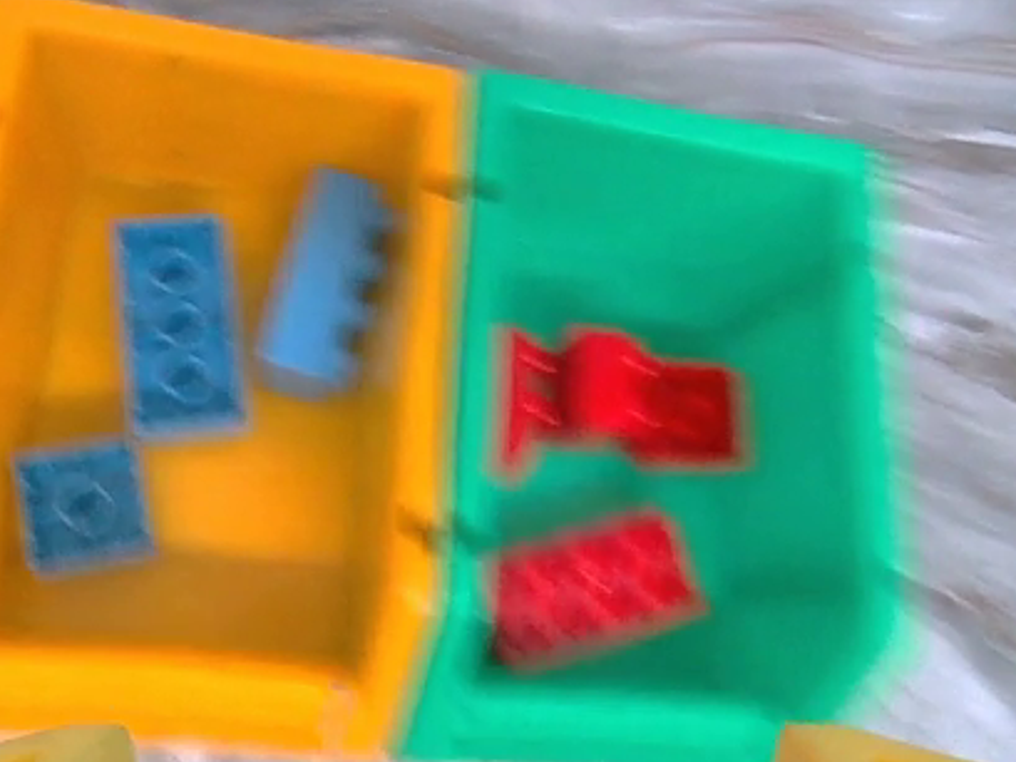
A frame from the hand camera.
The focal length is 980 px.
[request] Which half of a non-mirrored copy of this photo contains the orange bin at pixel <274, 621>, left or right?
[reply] left
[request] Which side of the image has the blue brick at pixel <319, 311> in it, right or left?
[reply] left
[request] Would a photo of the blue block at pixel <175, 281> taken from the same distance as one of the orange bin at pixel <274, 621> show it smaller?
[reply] yes
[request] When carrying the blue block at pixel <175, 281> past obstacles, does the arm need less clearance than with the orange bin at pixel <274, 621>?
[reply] yes
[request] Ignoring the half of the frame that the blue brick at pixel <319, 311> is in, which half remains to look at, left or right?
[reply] right
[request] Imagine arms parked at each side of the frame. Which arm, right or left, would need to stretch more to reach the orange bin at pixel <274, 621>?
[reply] right
